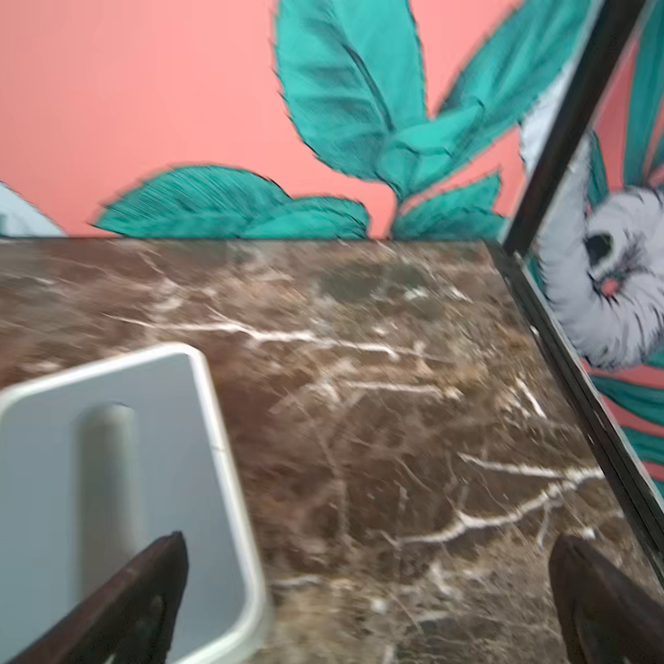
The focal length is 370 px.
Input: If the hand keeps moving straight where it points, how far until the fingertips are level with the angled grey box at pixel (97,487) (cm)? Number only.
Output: 9
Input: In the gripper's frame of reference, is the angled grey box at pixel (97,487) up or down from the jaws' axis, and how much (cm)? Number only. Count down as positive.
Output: 7
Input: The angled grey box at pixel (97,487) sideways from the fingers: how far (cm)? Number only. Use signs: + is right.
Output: -15
